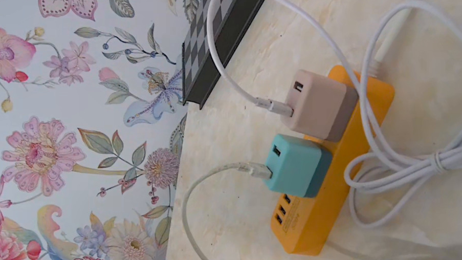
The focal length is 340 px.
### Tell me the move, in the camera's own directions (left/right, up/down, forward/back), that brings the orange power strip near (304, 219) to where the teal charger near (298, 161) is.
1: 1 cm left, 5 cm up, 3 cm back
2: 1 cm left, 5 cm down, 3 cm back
1

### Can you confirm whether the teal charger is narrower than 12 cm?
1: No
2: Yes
2

